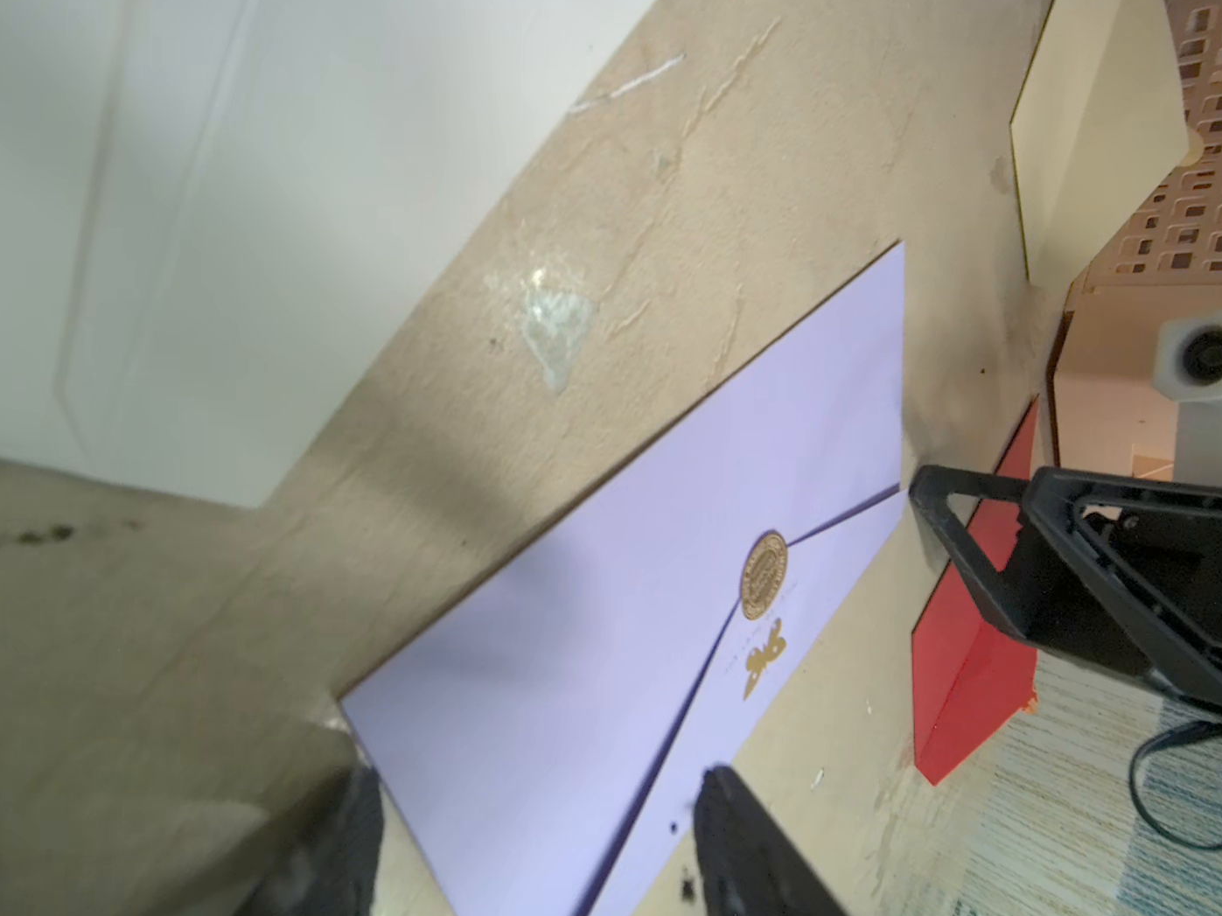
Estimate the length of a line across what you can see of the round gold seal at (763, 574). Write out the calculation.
Physical size ≈ 2.5 cm
Opposite edges: (749, 617), (777, 533)
Size in the image = sqrt((777 - 749)^2 + (617 - 533)^2) = 89 px
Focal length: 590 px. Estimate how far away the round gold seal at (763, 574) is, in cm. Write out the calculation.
Depth = focal length * physical size / size in the image = 590 * 2.5 / 89 = 16.6 cm
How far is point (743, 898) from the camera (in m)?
0.08
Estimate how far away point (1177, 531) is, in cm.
19.6
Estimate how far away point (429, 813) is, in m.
0.11
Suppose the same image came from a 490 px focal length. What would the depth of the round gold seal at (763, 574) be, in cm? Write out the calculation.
Depth = focal length * physical size / size in the image = 490 * 2.5 / 89 = 13.8 cm
